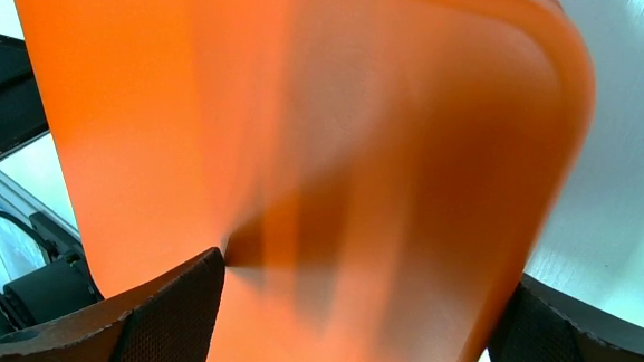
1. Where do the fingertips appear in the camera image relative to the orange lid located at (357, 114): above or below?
Below.
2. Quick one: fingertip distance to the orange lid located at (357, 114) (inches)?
Around 2.6 inches.
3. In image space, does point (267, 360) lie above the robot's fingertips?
No.
